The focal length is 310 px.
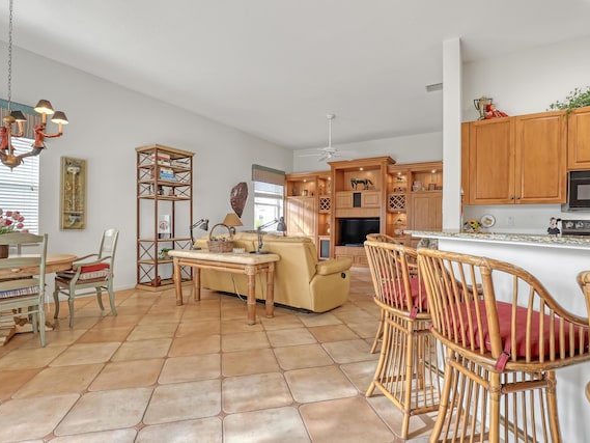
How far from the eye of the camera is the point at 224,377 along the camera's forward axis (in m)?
2.11

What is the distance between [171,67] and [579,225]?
4.79m

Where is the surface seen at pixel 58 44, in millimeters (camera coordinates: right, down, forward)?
(-2569, -1925, 3378)

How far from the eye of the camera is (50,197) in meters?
3.77

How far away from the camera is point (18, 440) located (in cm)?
148

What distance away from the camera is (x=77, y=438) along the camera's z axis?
1502 millimetres

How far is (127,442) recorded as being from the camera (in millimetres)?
1483

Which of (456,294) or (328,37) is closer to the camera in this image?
(456,294)

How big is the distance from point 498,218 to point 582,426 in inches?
100

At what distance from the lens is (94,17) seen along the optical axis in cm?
289

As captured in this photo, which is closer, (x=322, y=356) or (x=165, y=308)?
(x=322, y=356)

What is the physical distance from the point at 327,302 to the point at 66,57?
4.18 meters

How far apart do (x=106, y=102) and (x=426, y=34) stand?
161 inches

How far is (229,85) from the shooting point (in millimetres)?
4387

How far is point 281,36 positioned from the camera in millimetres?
3208

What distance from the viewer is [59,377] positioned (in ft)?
6.80

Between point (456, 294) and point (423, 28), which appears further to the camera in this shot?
point (423, 28)

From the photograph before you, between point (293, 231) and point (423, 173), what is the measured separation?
11.0ft

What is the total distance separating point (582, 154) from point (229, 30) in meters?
3.51

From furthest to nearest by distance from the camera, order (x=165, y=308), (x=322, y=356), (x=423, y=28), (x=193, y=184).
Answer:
(x=193, y=184) → (x=165, y=308) → (x=423, y=28) → (x=322, y=356)

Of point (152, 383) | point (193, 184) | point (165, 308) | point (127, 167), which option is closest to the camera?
point (152, 383)

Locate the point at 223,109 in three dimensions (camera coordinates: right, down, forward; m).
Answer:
(-1.23, -1.92, 5.35)

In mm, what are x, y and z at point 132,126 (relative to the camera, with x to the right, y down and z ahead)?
(-2400, -1405, 4592)
